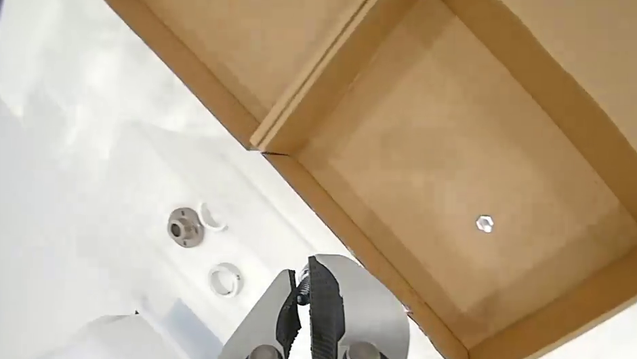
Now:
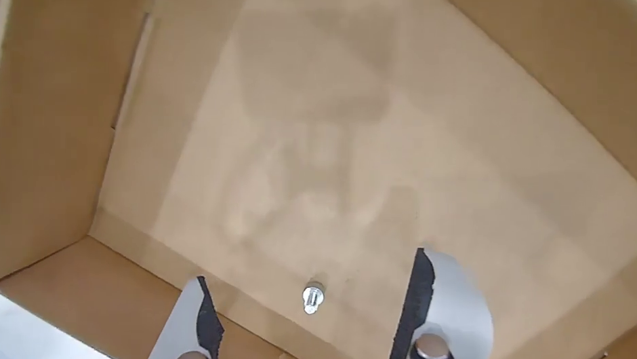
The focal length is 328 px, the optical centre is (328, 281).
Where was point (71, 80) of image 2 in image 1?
[338, 73]
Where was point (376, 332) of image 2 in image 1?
[438, 244]
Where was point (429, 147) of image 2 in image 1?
[489, 137]
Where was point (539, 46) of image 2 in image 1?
[545, 93]
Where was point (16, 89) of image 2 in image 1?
[325, 69]
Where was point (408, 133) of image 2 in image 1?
[479, 128]
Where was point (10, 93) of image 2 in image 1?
[323, 70]
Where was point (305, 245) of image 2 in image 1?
[411, 181]
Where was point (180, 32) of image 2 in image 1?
[383, 65]
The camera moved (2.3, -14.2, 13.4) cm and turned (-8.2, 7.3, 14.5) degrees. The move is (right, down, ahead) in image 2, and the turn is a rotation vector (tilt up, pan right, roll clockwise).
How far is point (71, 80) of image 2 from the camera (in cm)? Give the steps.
In image 1: (338, 73)
Lens distortion: too large to triangulate
Depth ≈ 12.5 cm
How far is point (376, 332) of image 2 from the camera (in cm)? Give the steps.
In image 1: (438, 244)
Lens distortion: small
Corrected for the turn = (438, 244) rotated by (8.2, -7.3, -14.5) degrees = (378, 176)
Parallax in y = 176 - 332 = -156 px
Pixels from centre = 176 - 281 = -105 px
Depth = (focal length · move down - pixels from centre · move ahead) / parallax = (328 · (-14.2) - (-105) · 13.4) / (-156) = (-4657.6 - (-1407)) / (-156) = -3250.6 / (-156) = 20.8 cm
